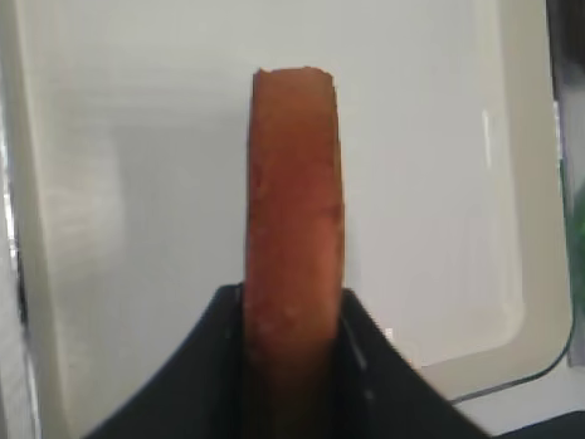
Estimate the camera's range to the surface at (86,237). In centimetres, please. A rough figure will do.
25

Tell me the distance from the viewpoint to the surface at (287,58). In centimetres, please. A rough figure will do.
27

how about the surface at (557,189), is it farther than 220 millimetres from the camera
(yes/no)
yes

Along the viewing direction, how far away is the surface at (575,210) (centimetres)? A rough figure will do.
33

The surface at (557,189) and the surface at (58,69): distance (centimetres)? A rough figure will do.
24

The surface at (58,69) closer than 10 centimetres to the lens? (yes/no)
no

